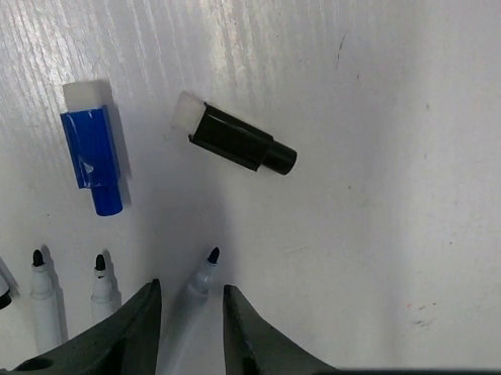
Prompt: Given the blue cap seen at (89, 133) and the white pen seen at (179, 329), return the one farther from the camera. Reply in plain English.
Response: From the camera's viewpoint, the farther of the blue cap seen at (89, 133) and the white pen seen at (179, 329) is the white pen.

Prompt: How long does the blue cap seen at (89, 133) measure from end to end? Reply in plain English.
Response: The longest side of the blue cap seen at (89, 133) is approximately 3.3 cm.

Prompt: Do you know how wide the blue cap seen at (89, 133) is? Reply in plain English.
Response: Measured across, the blue cap seen at (89, 133) comes to 1.3 cm.

